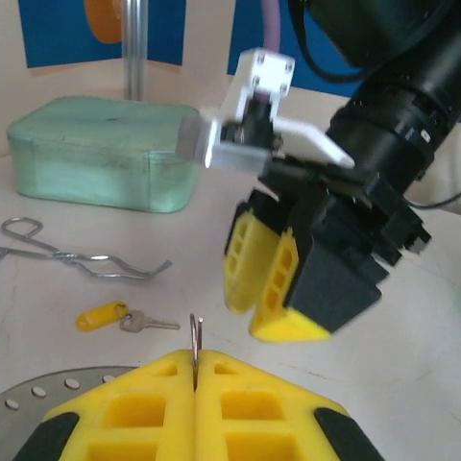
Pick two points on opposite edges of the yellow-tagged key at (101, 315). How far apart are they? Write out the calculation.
Real span: about 4.8 cm
Endpoints: (76, 326), (127, 306)
Span in the image = sqrt((127 - 76)^2 + (326 - 306)^2) = 55 px
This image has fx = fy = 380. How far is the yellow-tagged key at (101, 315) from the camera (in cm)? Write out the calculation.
Distance = focal length * real span / span in the image = 380 * 4.8 / 55 = 33.2 cm
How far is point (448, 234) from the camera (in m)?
0.527
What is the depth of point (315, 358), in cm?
32.3
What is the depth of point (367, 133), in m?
0.197
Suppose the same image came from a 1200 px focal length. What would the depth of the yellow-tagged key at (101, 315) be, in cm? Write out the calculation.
Distance = focal length * real span / span in the image = 1200 * 4.8 / 55 = 104.7 cm
